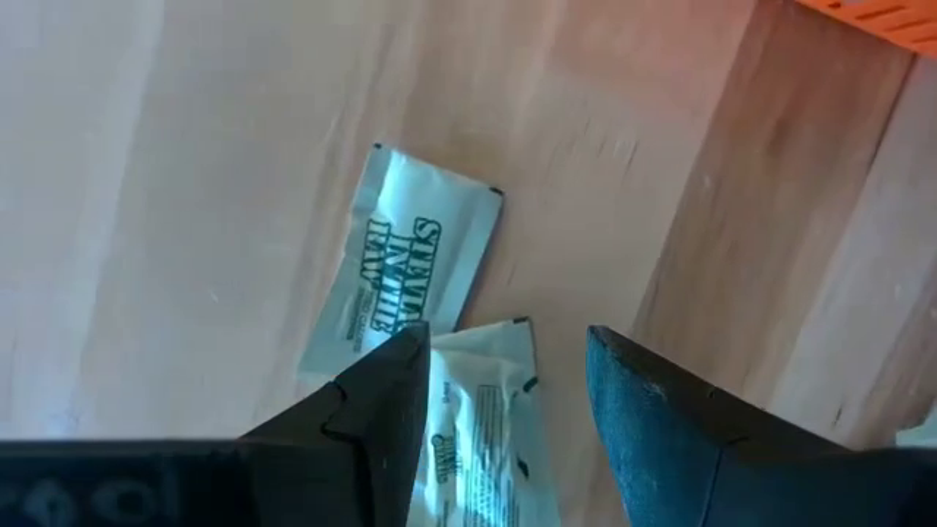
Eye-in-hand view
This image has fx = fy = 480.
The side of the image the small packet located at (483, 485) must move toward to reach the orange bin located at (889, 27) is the right.
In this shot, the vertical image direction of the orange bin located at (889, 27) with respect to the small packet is up.
